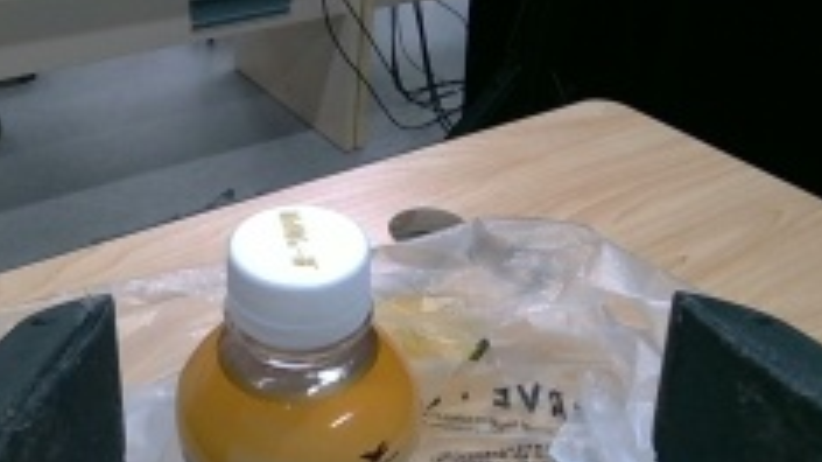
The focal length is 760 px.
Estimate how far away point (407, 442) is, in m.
0.172
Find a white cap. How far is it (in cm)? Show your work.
Position in the image: (299, 292)
Endpoints: (229, 278), (369, 278)
Apparent size = 369 − 229 = 140 px
Actual size ≈ 2.8 cm
Distance from the camera = focal length × actual size / apparent size = 760 × 2.8 / 140 = 15.2 cm
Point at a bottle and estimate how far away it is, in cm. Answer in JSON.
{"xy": [299, 400], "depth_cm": 16.0}
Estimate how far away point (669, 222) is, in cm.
47.2
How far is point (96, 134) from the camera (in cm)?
182.4
